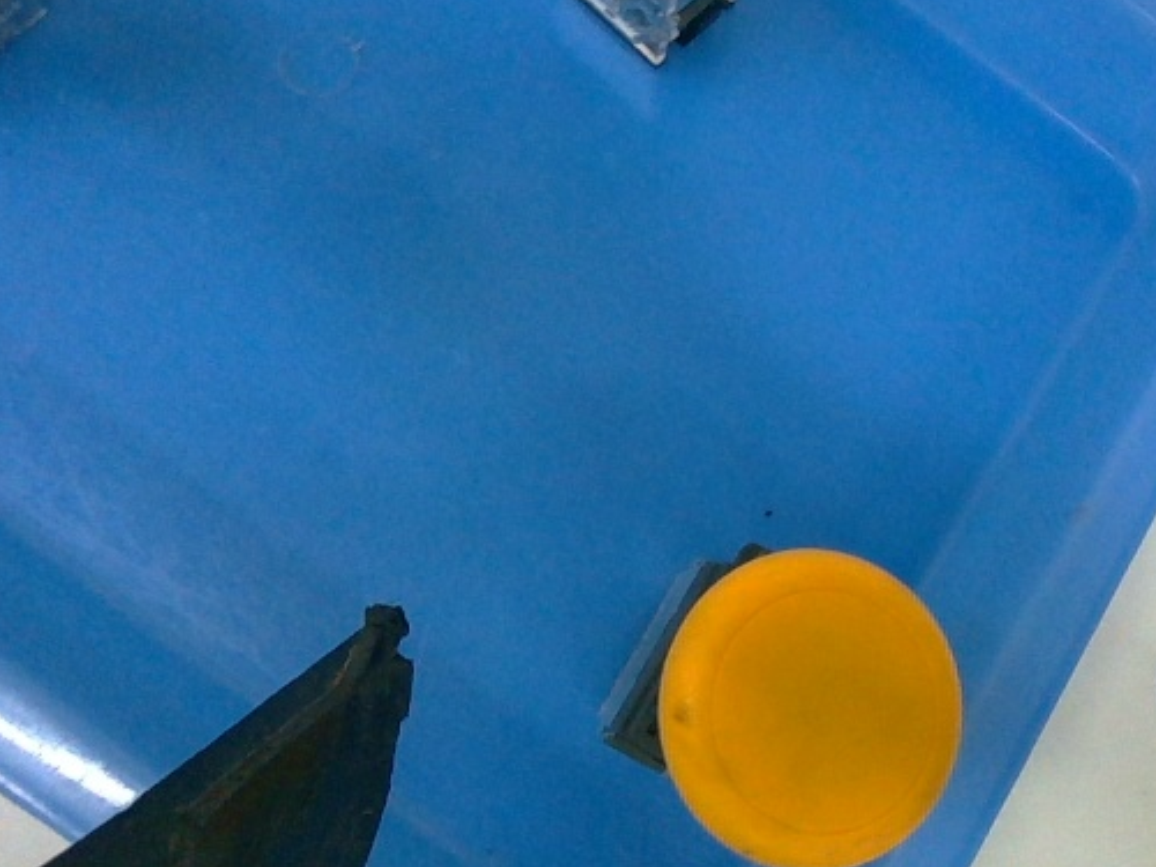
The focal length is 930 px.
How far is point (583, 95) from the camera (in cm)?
20.2
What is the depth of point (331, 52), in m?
0.194
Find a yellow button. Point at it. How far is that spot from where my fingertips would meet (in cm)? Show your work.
Where the fingertips would meet: at (783, 660), depth ~ 10.1 cm
Yellow button: at (803, 710), depth ~ 10.7 cm
Ahead = object depth - fingertip depth = 10.7 - 10.1 = 0.6 cm
Right of the fingertips ~ 0.3 cm
Down from the fingertips ~ 0.7 cm
Distance = sqrt(ahead**2 + right**2 + down**2) = sqrt(0.6**2 + 0.3**2 + 0.7**2) = 1.0 cm
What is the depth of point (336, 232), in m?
0.185
